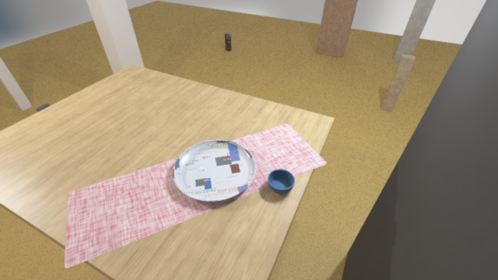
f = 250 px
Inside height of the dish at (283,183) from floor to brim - 29 millimeters
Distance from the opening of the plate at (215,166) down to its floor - 17 millimeters
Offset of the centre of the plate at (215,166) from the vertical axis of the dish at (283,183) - 191 millimeters
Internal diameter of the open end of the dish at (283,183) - 66 millimeters
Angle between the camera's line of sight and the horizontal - 41°
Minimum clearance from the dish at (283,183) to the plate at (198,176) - 37 millimeters
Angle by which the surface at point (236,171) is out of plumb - 90°
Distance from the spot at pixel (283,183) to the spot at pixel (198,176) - 242 millimeters
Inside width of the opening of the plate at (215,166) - 230 millimeters
